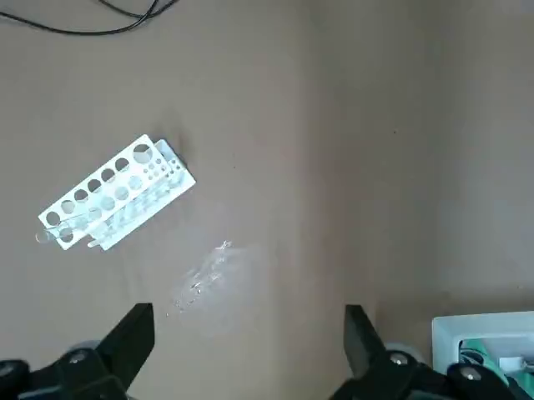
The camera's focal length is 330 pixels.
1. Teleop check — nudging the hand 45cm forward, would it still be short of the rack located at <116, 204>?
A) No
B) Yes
A)
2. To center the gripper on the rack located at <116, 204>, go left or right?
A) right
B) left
B)
